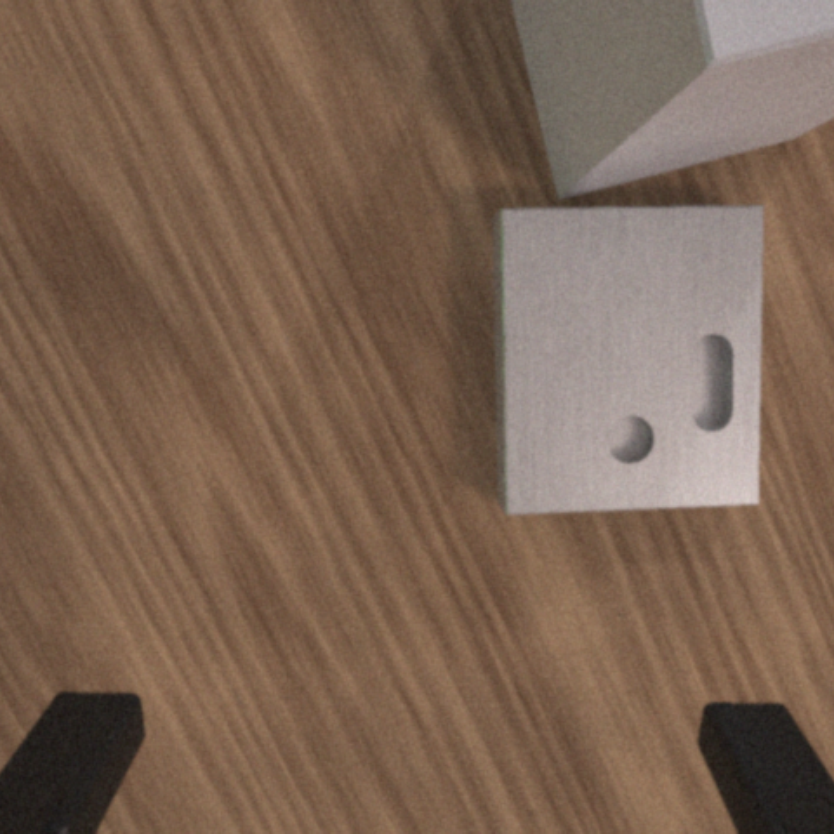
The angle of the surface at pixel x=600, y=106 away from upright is 0°.
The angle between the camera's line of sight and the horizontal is 84°.
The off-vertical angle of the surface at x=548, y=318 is 90°.
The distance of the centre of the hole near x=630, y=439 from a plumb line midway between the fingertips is 6 cm.
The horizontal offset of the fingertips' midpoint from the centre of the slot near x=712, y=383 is 8 cm.
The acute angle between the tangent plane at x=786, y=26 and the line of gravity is 90°.
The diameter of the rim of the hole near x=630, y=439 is 1 cm.
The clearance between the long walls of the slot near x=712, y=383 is 1 cm.
